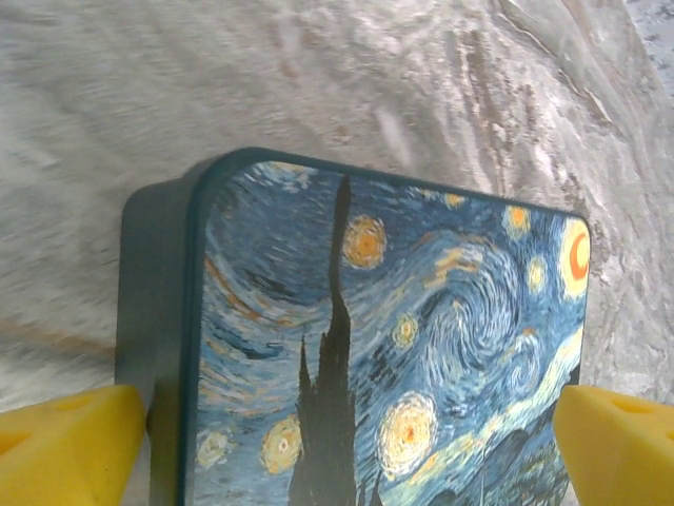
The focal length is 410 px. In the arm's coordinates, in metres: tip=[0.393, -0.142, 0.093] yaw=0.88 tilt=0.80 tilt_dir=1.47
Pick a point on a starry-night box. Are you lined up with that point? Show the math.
Starry-night box: at (421, 337)
Where the gripper would land if lowered vertically: (327, 399)
Offset right in the picture ≈ 0.032 m
Offset up in the picture ≈ 0.011 m
Picture right, in the arm's axes = (cos(yaw), sin(yaw)) = (cos(0.88), sin(0.88)) = (0.637, 0.771)
Picture up, in the arm's axes = (-sin(yaw), cos(yaw)) = (-0.771, 0.637)
Move = offset right · picture right + offset up · picture up = 0.032 · (0.637, 0.771) + 0.011 · (-0.771, 0.637) = (0.012, 0.032) m
Goal = tip + move = (0.393, -0.142) + (0.012, 0.032) = (0.405, -0.110) m
Distance to move = √(0.012² + 0.032²) = 0.034 m
Lined up (within 0.02 m)? 0.034 ≥ 0.02, so no
